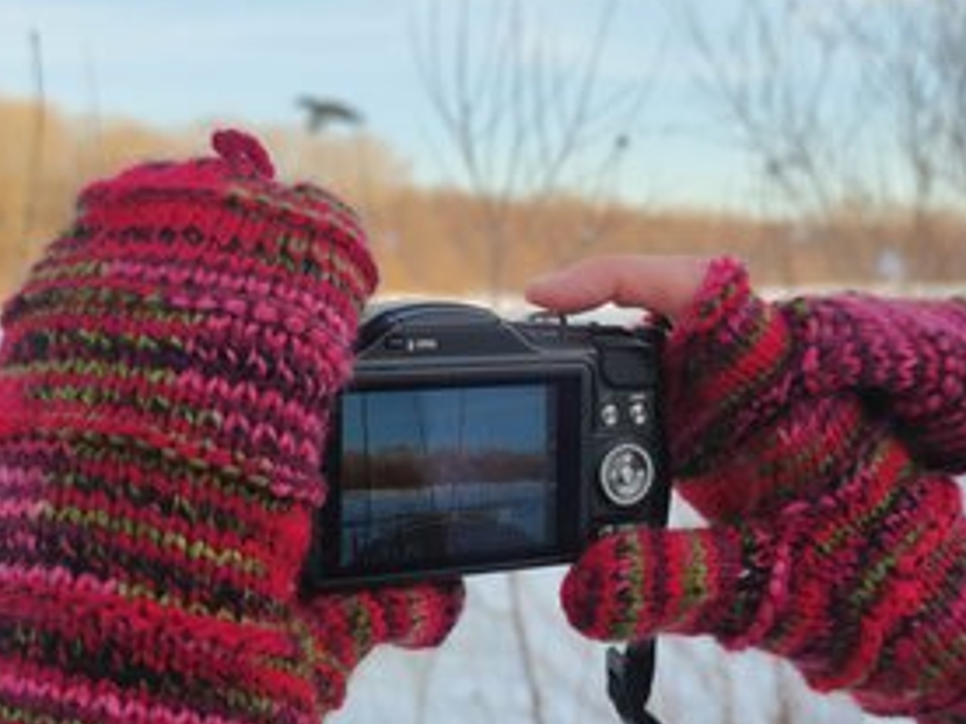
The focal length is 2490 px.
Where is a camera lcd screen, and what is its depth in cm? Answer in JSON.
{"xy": [449, 477], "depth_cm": 62.5}
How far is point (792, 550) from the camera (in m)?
0.630
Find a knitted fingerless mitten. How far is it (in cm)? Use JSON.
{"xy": [141, 561], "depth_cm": 55.1}
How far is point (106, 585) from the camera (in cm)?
54.8
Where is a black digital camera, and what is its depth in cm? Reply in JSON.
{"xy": [488, 445], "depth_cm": 63.8}
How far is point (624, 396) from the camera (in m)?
0.648
